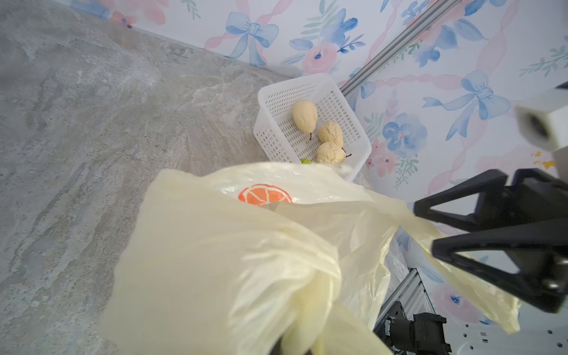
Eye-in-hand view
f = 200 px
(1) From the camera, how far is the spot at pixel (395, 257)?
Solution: Approx. 67.8cm
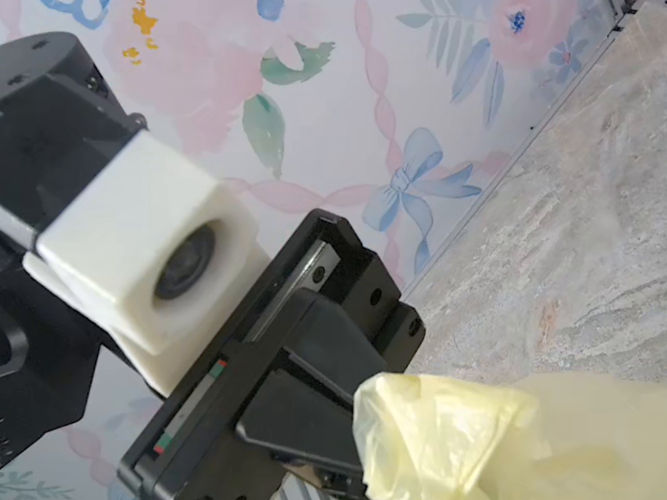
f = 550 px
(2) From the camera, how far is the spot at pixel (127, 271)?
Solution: Approx. 10.8cm
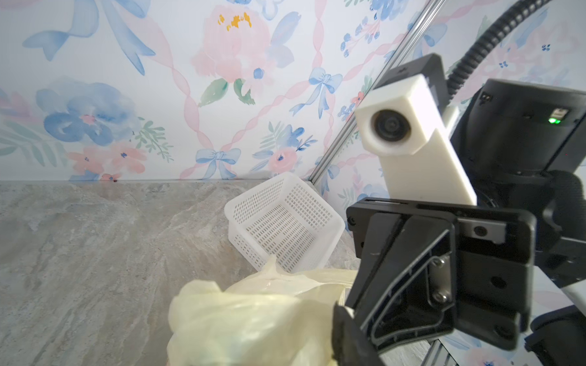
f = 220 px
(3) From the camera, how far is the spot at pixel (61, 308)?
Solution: Approx. 32.6cm
